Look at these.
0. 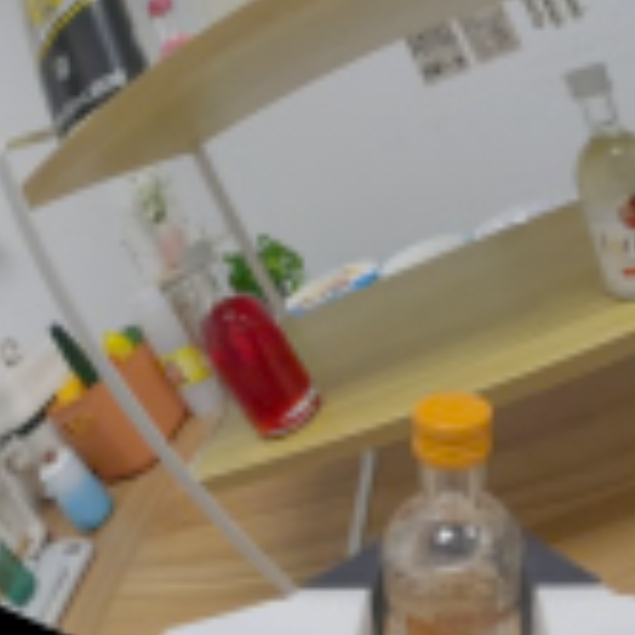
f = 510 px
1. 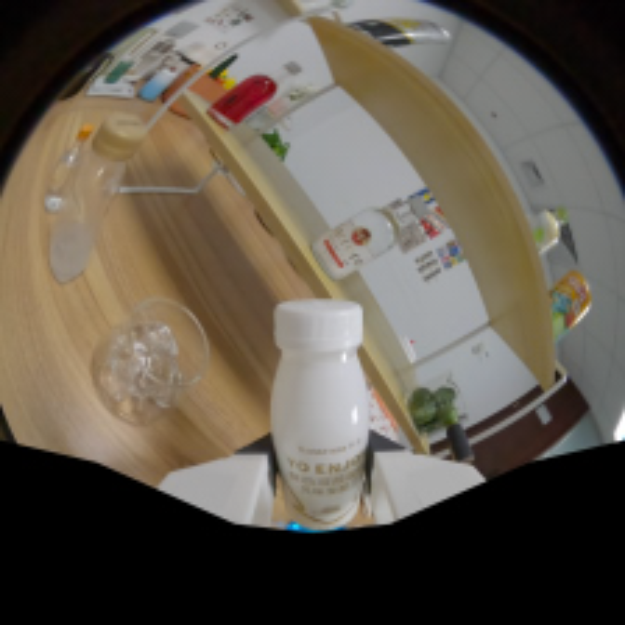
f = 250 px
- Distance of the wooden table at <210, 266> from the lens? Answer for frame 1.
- roughly 32.9 cm
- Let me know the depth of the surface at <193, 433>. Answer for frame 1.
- roughly 18.6 cm
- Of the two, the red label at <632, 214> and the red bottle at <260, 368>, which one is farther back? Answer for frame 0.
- the red bottle
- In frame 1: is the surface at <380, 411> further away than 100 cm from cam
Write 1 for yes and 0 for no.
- 0
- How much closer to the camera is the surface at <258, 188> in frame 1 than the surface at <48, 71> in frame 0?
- 2.7 cm
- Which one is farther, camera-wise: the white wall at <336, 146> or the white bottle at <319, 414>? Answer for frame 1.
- the white wall
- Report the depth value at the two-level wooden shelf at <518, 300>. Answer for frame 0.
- roughly 23.9 cm
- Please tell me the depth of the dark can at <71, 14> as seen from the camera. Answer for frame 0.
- roughly 17.5 cm
